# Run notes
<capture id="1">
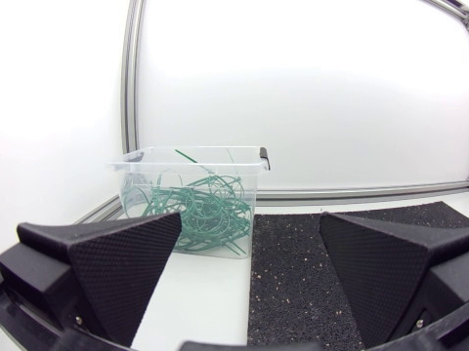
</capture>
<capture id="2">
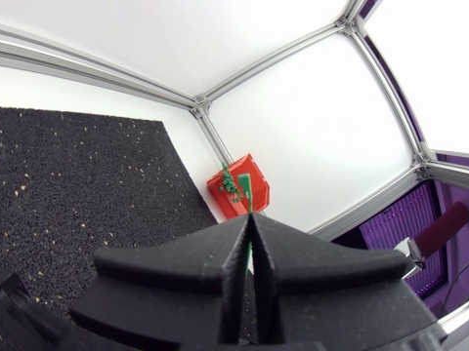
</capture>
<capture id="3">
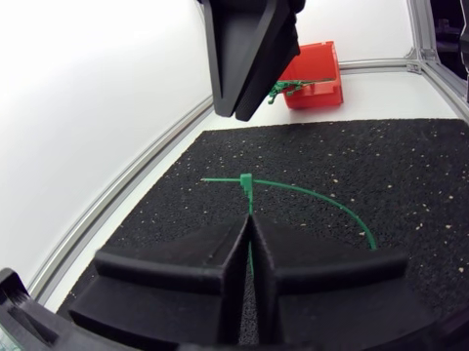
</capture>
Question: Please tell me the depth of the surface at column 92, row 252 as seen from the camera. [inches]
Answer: 13.0 in

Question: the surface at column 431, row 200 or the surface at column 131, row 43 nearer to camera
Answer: the surface at column 431, row 200

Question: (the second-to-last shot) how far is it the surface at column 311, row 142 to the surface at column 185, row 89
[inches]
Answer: 20.5 in

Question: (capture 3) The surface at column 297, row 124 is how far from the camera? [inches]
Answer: 16.2 in

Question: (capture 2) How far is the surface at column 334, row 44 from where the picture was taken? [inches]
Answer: 28.9 in

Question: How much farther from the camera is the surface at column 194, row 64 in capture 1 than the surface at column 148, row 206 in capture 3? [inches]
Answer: 7.7 in

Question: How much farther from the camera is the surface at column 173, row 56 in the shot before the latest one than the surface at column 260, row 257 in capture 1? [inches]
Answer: 5.5 in

